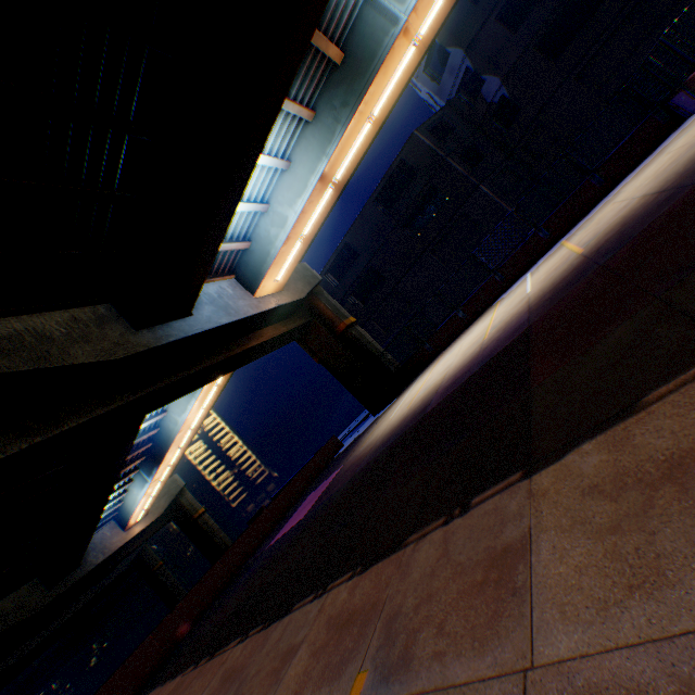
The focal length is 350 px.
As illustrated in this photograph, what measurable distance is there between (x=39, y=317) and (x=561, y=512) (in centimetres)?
1180

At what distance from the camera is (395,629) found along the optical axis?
2557 millimetres

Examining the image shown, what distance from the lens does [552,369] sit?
13.1 feet

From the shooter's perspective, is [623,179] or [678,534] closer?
[678,534]

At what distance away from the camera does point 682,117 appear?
37.2 ft

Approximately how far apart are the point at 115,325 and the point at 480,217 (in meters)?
23.0

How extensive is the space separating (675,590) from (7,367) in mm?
11108

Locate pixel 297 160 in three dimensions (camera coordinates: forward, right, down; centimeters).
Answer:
(1234, -179, -665)

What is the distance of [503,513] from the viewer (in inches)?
102

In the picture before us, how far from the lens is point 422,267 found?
27.0 m

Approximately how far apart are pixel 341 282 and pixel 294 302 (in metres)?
14.2

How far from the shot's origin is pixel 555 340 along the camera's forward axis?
471 centimetres

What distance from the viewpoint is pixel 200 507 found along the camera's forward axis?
33.5 m

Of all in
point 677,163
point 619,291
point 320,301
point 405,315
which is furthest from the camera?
point 405,315

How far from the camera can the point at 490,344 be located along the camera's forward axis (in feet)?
27.2

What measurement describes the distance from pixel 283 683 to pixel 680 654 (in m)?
3.52

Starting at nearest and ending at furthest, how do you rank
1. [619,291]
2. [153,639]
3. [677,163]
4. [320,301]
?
[619,291]
[677,163]
[153,639]
[320,301]

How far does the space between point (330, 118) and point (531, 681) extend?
13.4 m

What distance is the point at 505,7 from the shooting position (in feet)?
68.2

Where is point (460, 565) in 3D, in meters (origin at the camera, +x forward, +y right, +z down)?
(2.52, 0.82, 1.58)

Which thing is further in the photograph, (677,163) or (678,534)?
(677,163)

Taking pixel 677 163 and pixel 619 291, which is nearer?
pixel 619 291

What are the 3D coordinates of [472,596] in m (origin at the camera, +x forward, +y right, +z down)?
(2.17, 0.78, 1.56)
